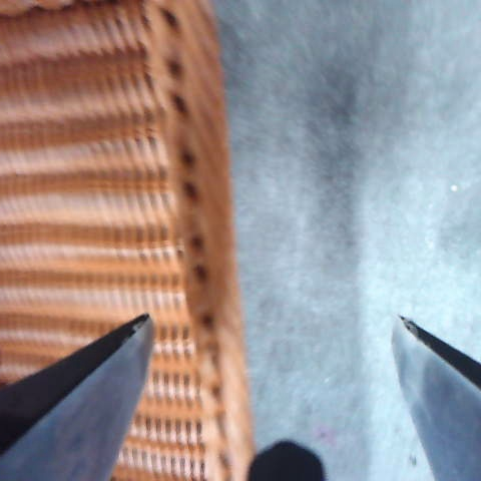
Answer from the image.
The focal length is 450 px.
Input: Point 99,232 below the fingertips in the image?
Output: No.
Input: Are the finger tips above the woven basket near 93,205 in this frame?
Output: No.
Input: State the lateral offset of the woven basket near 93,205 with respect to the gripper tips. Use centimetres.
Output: Maybe 7.5cm to the left.
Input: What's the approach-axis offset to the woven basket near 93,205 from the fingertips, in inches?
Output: That'd be 2.3in.
